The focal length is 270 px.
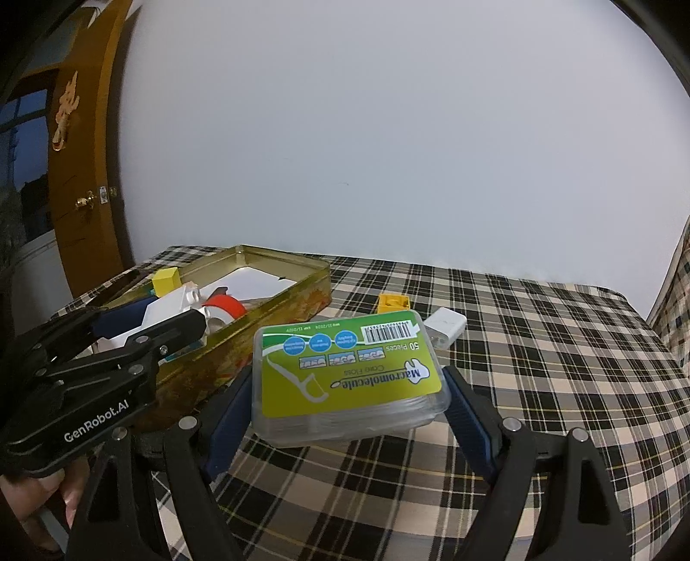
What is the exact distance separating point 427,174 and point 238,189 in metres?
0.378

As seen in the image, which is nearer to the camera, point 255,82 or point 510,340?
point 510,340

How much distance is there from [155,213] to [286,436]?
80.8 centimetres

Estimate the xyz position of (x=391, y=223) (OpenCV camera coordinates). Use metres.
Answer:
(0.073, -0.121, 0.446)

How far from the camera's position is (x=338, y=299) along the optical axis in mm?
334

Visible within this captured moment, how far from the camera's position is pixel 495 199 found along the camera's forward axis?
37.2 centimetres

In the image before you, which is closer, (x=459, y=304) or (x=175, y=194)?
(x=459, y=304)

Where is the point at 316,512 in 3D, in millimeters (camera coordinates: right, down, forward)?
(-18, 119, 107)

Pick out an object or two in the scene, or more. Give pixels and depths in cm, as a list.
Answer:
- floss box (349, 371): 9.4 cm

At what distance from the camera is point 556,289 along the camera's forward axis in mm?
369

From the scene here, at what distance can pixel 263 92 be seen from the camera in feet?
1.256

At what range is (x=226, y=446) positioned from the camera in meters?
0.069

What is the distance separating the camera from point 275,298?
0.742ft

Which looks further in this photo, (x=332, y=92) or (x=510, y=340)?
(x=332, y=92)

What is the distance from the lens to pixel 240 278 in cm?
36.8

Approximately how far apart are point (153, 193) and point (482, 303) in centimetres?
84.1

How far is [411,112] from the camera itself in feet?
1.133

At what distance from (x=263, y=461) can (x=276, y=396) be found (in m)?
0.087
